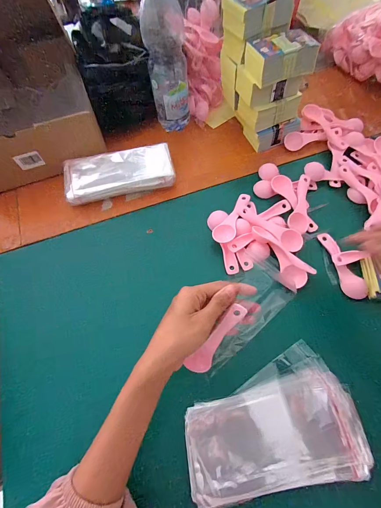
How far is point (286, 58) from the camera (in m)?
0.368
